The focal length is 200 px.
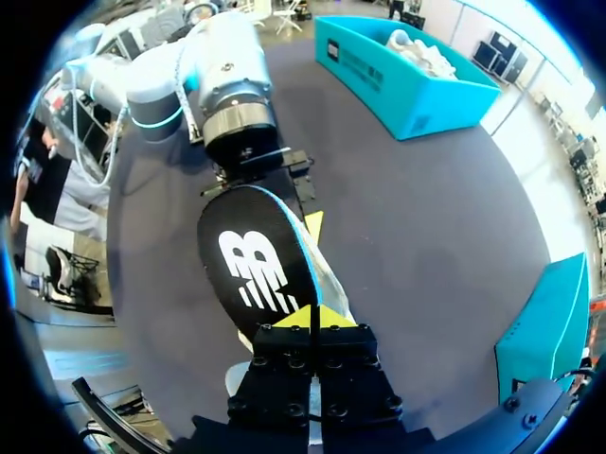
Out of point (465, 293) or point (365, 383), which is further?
point (465, 293)

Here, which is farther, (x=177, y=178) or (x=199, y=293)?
(x=177, y=178)

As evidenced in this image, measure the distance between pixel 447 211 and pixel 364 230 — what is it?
5.81 inches

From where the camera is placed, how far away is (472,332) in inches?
8.25

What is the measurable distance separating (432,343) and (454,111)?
395mm

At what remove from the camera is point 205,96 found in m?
0.159

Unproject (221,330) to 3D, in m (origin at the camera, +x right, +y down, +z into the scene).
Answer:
(-0.127, 0.131, 0.221)

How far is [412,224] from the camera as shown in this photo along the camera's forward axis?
260mm

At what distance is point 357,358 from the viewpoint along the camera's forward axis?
2.84 inches

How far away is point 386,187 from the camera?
0.906ft

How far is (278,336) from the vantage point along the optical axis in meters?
0.082

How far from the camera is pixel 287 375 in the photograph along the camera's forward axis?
0.205 ft

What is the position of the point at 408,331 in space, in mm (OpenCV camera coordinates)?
(121, 130, 219)

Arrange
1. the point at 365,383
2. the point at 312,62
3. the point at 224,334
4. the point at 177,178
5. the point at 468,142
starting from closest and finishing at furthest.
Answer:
1. the point at 365,383
2. the point at 224,334
3. the point at 177,178
4. the point at 468,142
5. the point at 312,62

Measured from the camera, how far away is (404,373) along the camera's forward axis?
0.201m

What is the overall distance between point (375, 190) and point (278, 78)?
1.194 ft

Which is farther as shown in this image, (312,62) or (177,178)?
(312,62)

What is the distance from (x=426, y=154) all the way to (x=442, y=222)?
129 millimetres

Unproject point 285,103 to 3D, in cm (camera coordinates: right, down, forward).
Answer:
(-6.1, -25.7, 33.3)

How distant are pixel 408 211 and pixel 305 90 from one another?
0.325m

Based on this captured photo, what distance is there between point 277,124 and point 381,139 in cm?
18.3

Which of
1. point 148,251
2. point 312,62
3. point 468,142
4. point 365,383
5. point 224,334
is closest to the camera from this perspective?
point 365,383

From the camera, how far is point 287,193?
0.274 metres
